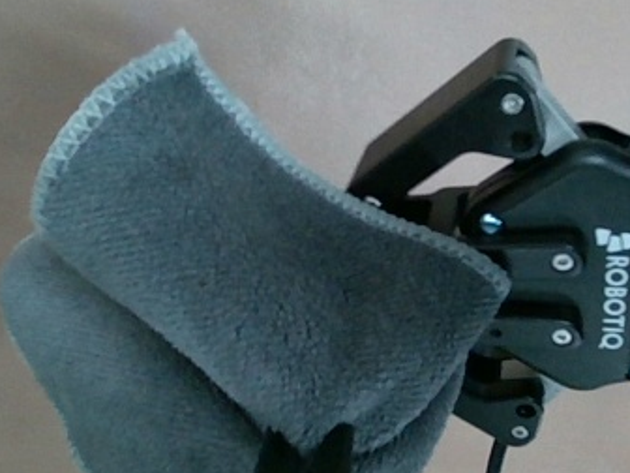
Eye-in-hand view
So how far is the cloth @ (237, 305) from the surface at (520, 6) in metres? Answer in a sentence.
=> The 3D distance between the cloth @ (237, 305) and the surface at (520, 6) comes to 0.427 m.
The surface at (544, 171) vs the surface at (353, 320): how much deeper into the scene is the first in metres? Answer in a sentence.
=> From the camera, the surface at (544, 171) is more distant than the surface at (353, 320) by 0.027 m.
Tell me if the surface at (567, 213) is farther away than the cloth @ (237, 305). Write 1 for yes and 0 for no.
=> 1
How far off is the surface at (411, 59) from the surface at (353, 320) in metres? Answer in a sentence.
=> The direct distance between the surface at (353, 320) and the surface at (411, 59) works out to 0.350 m.
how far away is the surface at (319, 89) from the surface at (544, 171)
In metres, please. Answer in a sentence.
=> Measured point to point, the surface at (544, 171) and the surface at (319, 89) are 0.280 m apart.
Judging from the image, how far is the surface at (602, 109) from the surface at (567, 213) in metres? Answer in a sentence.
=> The estimated distance from the surface at (567, 213) to the surface at (602, 109) is 0.443 m.
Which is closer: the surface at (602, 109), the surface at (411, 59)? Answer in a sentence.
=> In the comparison between the surface at (602, 109) and the surface at (411, 59), the closer to the camera is the surface at (411, 59).
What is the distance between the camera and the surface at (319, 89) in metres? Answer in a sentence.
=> The distance from the camera to the surface at (319, 89) is 0.450 m.
